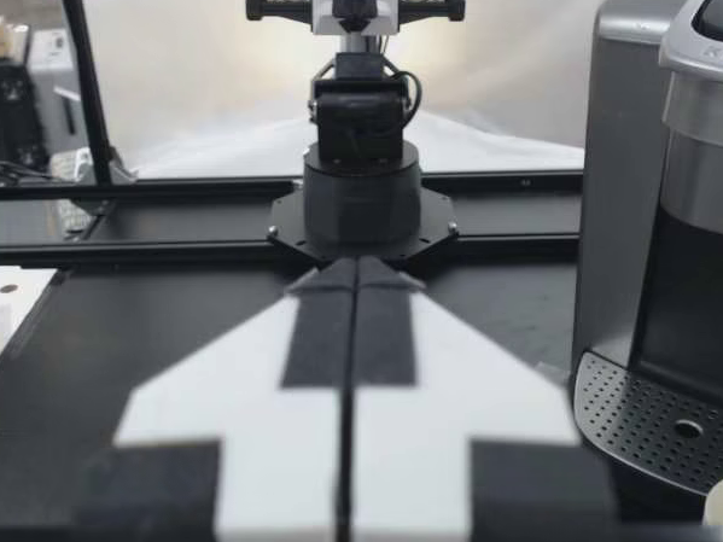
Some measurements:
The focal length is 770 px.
Give an estimate of the distance between the surface at (44, 257) and the surface at (466, 289). Report lengths in cm. -> Around 44.4 centimetres.
depth of the surface at (278, 234)
Report lengths in cm. -> Around 80.7 centimetres.
Is the surface at (466, 289) less than 37 centimetres away from where the picture was taken? Yes or no? -> No.
I want the one farther from the camera, the surface at (313, 4) or the surface at (557, 132). -> The surface at (557, 132).
Camera distance of the surface at (657, 5) (cm)? -> Around 47.7 centimetres.
